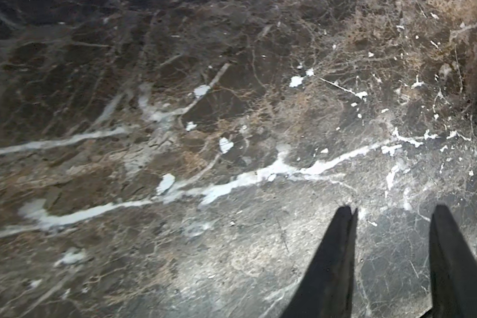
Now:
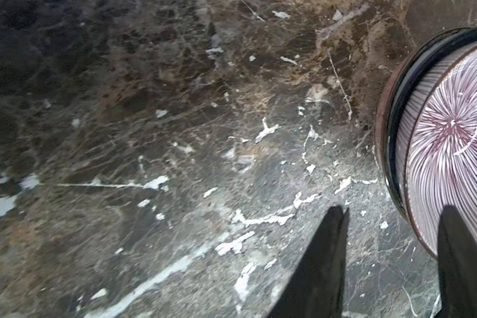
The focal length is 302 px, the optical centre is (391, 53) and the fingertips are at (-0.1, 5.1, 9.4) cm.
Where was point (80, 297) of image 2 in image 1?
[316, 149]
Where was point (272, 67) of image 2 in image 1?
[425, 46]
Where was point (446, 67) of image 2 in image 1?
out of view
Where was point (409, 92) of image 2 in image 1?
out of view
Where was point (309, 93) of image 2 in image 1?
[442, 68]
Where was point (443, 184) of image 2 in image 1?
out of view
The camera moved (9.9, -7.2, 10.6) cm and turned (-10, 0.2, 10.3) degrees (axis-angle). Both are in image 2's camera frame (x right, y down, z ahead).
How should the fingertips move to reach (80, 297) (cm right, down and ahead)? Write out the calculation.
Same point in image 1: (316, 149)
Lens distortion: small
Without the rotation = (316, 149) rotated by (10, -0.2, -10.3) degrees = (331, 105)
Disparity in x = 331 - 80 = 251 px
Pixels from centre = 331 - 391 = -60 px
Depth = (focal length * move right - pixels from centre * move ahead) / disparity = (302 * 9.9 - (-60) * 10.6) / 251 = (2989.8 - (-636)) / 251 = 3625.8 / 251 = 14.4 cm
Right of the camera: about -14.9 cm
Down from the camera: about 10.9 cm
From the fingertips = (right, down, depth) - fingertips = (-14.9, 10.9, 14.4) - (-0.1, 5.1, 9.4) = (-14.8, 5.8, 5.0) cm
Is that point where the fingertips would close? no
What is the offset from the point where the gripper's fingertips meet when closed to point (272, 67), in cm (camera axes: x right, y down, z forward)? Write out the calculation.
Same point in image 1: (425, 46)
Lens distortion: small
Without the rotation = (425, 46) rotated by (10, -0.2, -10.3) degrees = (418, -13)
Disparity in x = 418 - 272 = 146 px
Pixels from centre = 418 - 391 = 27 px
Depth = (focal length * move right - pixels from centre * move ahead) / disparity = (302 * 9.9 - 27 * 10.6) / 146 = (2989.8 - 286.2) / 146 = 2703.6 / 146 = 18.5 cm
Right of the camera = (x - centre x) * depth / focal length = (272 - 391) * 18.5 / 302 = -7.3 cm
Down from the camera = (y - centre y) * depth / focal length = (67 - 53) * 18.5 / 302 = 0.9 cm
From the fingertips = (right, down, depth) - fingertips = (-7.3, 0.9, 18.5) - (-0.1, 5.1, 9.4) = (-7.2, -4.2, 9.1) cm
Is that point where the fingertips would close? no
